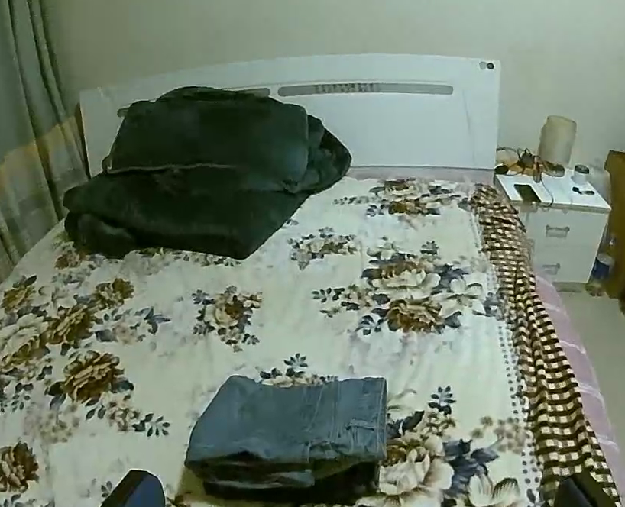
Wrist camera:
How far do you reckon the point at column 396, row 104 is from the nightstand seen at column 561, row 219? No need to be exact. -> 80 centimeters
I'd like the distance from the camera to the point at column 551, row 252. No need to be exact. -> 177 centimeters
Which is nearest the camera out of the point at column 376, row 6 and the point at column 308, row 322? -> the point at column 308, row 322
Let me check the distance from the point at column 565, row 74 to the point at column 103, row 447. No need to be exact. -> 207 centimeters
